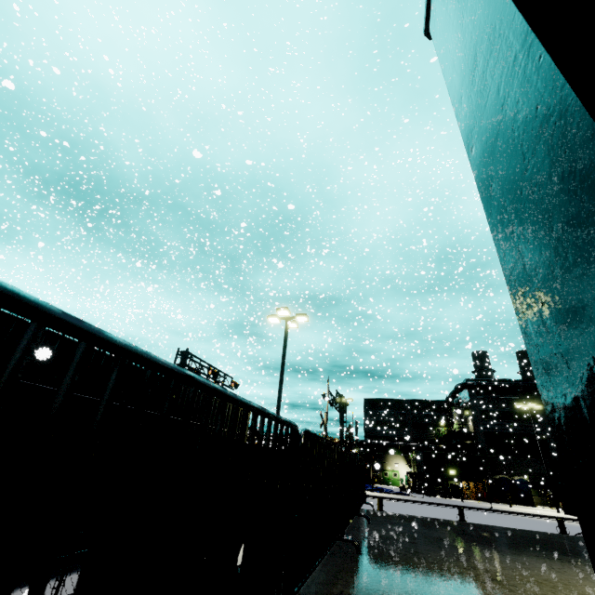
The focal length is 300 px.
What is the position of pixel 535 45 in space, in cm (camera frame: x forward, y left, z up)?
(124, -99, 105)

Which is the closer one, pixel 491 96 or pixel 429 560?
pixel 491 96

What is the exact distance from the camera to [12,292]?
46 cm

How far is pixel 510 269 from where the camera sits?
5.24ft

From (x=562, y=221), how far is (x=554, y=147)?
294 mm

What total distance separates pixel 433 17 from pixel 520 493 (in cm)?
4774

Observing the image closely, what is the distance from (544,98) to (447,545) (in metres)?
4.86

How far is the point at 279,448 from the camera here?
5.07 ft

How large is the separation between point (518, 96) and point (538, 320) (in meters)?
1.05

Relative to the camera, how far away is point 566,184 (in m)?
1.09

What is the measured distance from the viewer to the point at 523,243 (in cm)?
144

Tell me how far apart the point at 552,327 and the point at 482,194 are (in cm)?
107

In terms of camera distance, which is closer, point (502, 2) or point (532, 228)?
point (532, 228)

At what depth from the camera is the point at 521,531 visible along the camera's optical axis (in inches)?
214

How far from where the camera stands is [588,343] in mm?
1030

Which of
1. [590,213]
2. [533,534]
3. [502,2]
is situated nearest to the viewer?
[590,213]

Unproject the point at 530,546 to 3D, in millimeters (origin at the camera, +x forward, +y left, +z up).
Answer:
(4227, -3309, -3533)

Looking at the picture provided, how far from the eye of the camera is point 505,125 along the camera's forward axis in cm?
156

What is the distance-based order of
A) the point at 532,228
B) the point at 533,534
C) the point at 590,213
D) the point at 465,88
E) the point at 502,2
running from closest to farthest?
the point at 590,213 < the point at 532,228 < the point at 502,2 < the point at 465,88 < the point at 533,534

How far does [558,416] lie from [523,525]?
2767 centimetres

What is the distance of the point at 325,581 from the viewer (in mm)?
2270

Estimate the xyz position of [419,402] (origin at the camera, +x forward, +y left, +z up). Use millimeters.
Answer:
(58438, -24014, -20544)

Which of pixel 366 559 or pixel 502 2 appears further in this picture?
pixel 366 559
